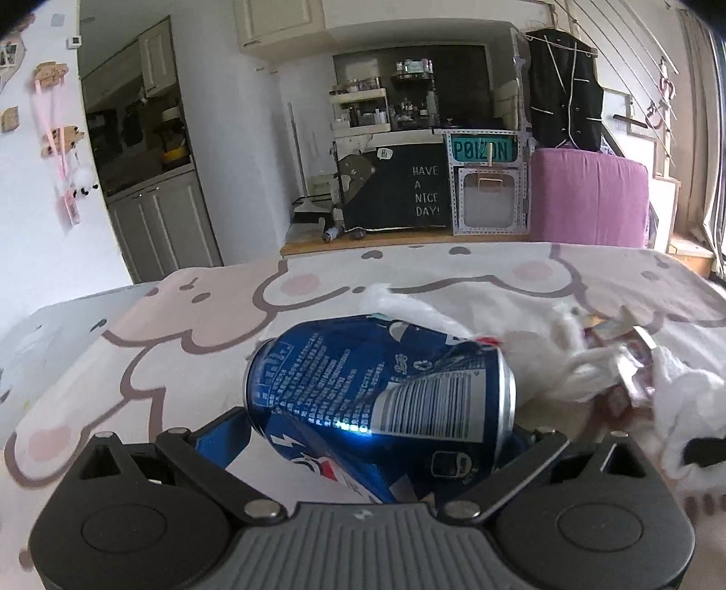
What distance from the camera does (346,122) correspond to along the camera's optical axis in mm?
1595

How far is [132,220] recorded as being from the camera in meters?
1.955

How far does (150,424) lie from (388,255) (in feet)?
0.974

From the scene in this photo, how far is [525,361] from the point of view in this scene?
15.9 cm

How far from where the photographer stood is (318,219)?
2.080m

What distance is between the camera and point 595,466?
6.7cm

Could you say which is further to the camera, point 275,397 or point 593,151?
point 593,151

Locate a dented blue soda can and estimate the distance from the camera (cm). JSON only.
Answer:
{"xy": [380, 390], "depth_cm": 10.8}

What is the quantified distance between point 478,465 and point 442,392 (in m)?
0.026

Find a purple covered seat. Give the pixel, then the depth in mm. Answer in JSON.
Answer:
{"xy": [585, 195], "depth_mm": 1326}

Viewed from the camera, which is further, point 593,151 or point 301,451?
point 593,151

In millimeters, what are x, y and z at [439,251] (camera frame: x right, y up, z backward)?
(89, 93, -372)

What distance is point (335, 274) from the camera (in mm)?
358

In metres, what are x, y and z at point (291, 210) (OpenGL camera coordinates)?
(-0.458, 0.800, -2.082)

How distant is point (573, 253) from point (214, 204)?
2.021 m

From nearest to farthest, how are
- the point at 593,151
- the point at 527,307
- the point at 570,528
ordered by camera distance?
the point at 570,528 < the point at 527,307 < the point at 593,151

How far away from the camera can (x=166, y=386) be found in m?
0.238

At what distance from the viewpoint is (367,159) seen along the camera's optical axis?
168.7 centimetres

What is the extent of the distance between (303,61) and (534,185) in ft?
5.261
